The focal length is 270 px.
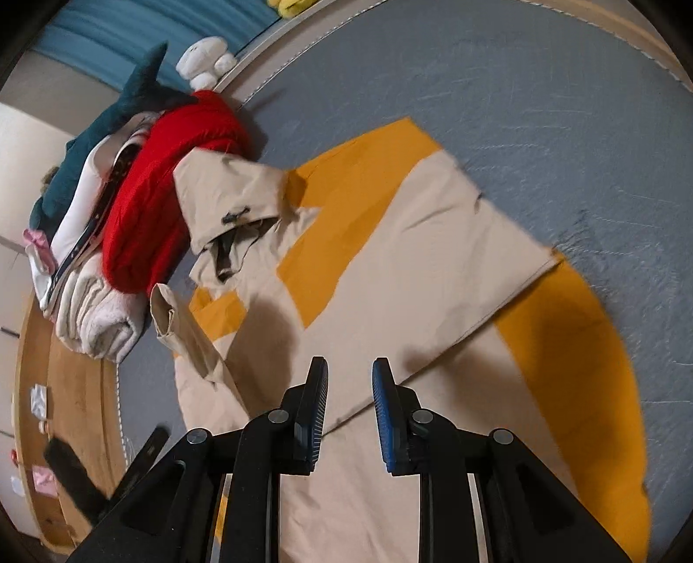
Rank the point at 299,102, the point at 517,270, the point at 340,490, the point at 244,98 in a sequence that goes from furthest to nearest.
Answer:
the point at 244,98 > the point at 299,102 > the point at 340,490 > the point at 517,270

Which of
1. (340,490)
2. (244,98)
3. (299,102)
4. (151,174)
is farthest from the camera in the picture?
(244,98)

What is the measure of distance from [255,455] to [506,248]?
0.620 feet

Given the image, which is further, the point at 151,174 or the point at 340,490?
the point at 151,174

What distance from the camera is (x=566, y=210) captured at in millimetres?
175

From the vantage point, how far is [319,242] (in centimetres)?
30.9

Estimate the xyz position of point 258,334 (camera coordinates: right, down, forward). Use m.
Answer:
(-0.111, 0.067, 0.323)

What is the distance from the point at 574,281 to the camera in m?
0.157

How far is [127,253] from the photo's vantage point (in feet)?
1.687

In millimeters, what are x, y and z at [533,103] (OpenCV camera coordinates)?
(223, -218, 212)

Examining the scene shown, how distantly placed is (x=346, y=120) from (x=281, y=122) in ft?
0.778

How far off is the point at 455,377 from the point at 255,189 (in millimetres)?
307

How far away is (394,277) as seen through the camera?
243mm

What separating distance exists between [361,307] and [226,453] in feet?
0.660

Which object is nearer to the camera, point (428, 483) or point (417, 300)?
point (428, 483)

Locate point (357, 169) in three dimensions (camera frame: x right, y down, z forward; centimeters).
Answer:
(1.4, -13.9, 31.6)

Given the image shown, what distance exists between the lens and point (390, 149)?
0.977 feet

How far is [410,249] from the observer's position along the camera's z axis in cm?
24.1

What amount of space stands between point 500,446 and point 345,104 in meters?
0.512

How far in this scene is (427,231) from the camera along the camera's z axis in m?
0.233

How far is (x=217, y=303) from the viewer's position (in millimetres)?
383

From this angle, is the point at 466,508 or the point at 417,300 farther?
the point at 417,300

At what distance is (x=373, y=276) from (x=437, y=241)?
70 mm
